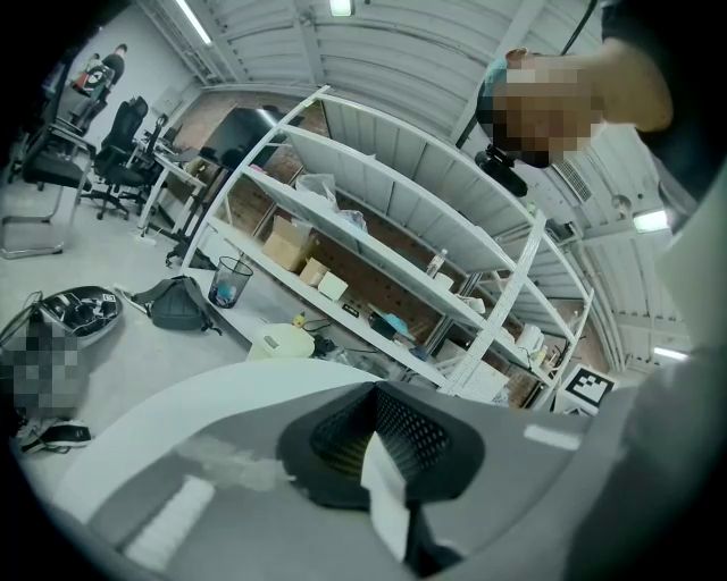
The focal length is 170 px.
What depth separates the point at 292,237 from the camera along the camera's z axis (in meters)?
0.893

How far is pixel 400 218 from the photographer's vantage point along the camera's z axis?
52.02 inches

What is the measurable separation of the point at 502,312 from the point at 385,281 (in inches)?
36.29

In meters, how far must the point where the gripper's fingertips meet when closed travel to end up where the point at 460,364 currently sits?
1.000

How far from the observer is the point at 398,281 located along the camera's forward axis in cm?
144.9

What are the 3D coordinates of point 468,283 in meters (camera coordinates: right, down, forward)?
(0.915, -0.106, 1.417)

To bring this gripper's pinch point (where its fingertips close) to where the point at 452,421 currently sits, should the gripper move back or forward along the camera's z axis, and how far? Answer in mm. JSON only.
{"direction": "back", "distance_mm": 53}

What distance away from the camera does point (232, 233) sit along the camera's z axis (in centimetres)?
87.0

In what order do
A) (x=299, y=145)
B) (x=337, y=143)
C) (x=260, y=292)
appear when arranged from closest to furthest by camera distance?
(x=337, y=143)
(x=299, y=145)
(x=260, y=292)

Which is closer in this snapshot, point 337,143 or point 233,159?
point 337,143

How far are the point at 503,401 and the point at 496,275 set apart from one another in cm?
97.2

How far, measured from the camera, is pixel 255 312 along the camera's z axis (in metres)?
1.070

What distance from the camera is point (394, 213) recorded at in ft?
4.287

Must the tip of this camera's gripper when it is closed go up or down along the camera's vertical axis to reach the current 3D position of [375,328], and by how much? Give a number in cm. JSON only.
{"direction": "down", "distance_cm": 13.7}

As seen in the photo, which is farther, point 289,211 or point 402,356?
point 289,211

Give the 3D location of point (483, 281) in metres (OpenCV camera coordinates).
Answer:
(1.030, -0.114, 1.352)

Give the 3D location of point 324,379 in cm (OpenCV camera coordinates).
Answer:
(-5.5, 10.9, 20.3)

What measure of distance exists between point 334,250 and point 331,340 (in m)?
0.779

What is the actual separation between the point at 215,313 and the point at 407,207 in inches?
61.29

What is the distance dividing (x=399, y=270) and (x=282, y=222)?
765 mm

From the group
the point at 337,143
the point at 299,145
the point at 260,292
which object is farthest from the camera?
the point at 260,292

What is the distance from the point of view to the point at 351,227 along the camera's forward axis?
84.9 cm

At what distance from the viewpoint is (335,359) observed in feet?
3.677

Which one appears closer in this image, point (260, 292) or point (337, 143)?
point (337, 143)

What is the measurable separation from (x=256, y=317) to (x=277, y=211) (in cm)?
103.0

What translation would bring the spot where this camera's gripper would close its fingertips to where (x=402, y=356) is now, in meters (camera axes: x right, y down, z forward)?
(0.180, 0.279, 0.764)

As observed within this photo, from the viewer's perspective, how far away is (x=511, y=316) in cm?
144.1
